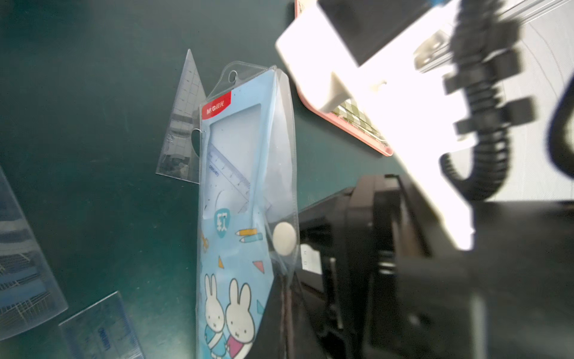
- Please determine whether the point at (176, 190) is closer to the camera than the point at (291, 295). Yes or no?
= No.
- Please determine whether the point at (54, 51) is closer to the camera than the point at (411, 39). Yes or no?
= No.
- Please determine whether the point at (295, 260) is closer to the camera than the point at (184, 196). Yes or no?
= Yes.
